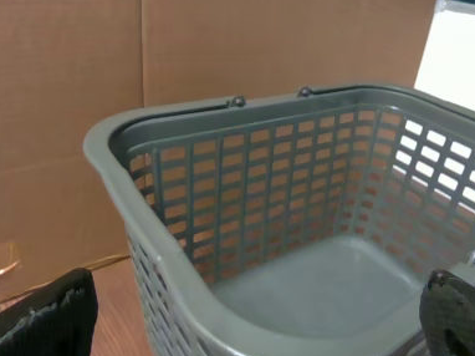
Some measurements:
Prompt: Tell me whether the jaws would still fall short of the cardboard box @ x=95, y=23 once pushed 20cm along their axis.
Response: yep

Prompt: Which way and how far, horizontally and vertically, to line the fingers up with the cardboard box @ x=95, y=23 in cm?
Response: left: 17.4cm and up: 0.3cm

